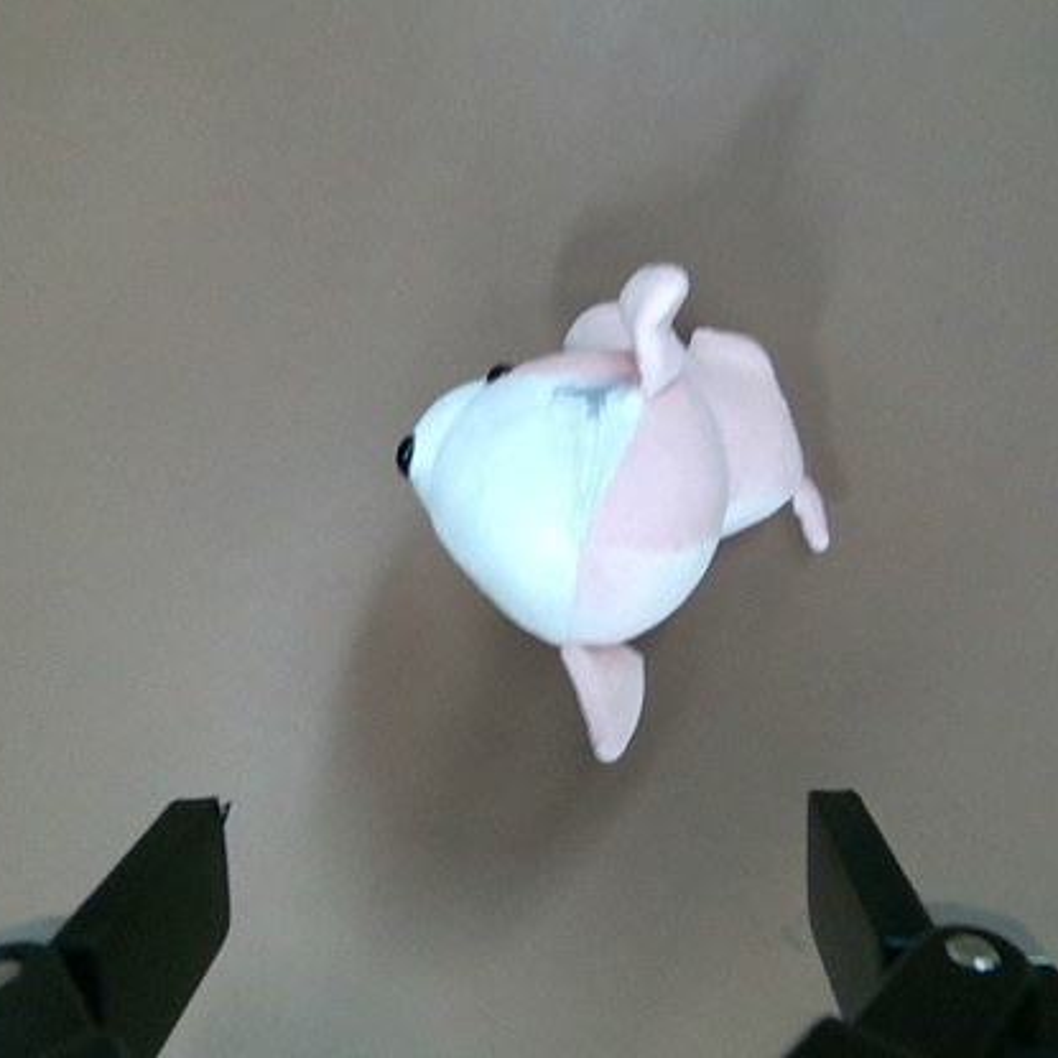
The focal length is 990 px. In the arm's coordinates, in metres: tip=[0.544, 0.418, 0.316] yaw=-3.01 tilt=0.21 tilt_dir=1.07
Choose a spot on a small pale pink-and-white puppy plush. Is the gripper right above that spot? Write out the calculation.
Small pale pink-and-white puppy plush: pixel (585, 472)
Going straight down, the gripper lands at: (603, 505)
Error right in the image ≈ -0.006 m
Error up in the image ≈ 0.009 m
Image right, in the arm's axes = (cos(yaw), sin(yaw)) = (cos(-3.01), sin(-3.01)) = (-0.991, -0.131)
Image up, in the arm's axes = (-sin(yaw), cos(yaw)) = (0.131, -0.991)
Move = error right × image right + error up × image up = -0.006 × (-0.991, -0.131) + 0.009 × (0.131, -0.991) = (0.007, -0.008) m
Target = tip + move = (0.544, 0.418) + (0.007, -0.008) = (0.551, 0.410) m
Length of the move = √(0.007² + (-0.008)²) = 0.011 m
Lined up (within 0.02 m)? 0.011 < 0.02, so yes
